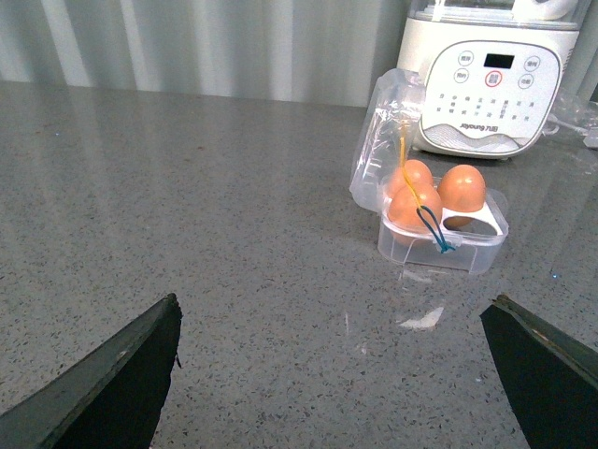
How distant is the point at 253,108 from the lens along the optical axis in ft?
2.312

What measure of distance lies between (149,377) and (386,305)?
0.211 metres

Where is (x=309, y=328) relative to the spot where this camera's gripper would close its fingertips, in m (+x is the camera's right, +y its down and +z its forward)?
(-0.002, 0.044, 0.145)

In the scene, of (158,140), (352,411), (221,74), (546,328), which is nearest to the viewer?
(546,328)

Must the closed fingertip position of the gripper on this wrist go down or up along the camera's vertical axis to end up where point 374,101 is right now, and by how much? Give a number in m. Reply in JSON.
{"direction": "up", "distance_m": 0.126}

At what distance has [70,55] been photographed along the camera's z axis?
2.471 feet

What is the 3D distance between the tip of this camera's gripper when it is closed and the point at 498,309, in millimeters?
43

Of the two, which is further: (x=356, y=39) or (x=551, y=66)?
(x=356, y=39)

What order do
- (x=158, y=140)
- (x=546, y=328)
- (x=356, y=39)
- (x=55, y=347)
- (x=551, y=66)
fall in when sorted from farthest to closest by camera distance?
(x=356, y=39) → (x=158, y=140) → (x=551, y=66) → (x=55, y=347) → (x=546, y=328)

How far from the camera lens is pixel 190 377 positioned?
8.32 inches

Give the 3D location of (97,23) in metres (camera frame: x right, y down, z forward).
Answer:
(-0.389, -0.399, 0.714)

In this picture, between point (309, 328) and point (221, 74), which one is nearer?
point (309, 328)

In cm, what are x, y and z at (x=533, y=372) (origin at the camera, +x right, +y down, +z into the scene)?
(5.3, 3.2, 8.3)

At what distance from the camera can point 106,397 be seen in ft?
0.221

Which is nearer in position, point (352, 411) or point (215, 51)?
point (352, 411)

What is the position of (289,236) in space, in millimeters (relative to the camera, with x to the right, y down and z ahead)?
(-8, 5, 339)

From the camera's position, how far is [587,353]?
7.6cm

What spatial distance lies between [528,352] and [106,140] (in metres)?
0.567

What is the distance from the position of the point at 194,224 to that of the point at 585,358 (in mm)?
316

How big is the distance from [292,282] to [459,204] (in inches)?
6.44

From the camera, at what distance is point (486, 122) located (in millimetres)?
468

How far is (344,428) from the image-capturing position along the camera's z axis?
19.0 cm

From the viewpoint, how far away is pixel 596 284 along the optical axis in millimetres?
301

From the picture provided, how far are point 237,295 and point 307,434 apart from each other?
4.38 inches

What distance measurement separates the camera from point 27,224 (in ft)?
1.106

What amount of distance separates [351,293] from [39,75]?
86.5cm

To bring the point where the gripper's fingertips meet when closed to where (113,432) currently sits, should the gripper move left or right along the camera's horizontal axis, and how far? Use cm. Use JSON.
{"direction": "left", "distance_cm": 4.4}
